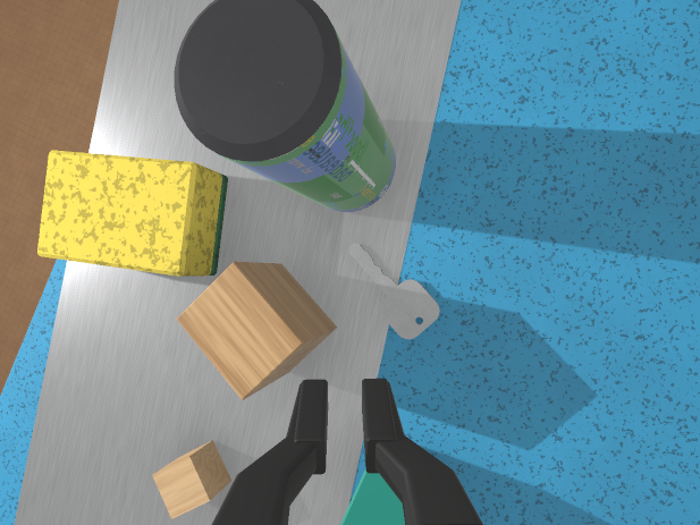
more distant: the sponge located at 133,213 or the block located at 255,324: The sponge.
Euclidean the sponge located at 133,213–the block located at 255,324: 9.9 cm.
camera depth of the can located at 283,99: 13.7 cm.
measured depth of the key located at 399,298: 26.0 cm.
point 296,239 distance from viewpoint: 27.6 cm.
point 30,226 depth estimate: 145.0 cm.
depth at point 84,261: 26.3 cm.
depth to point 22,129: 146.3 cm.
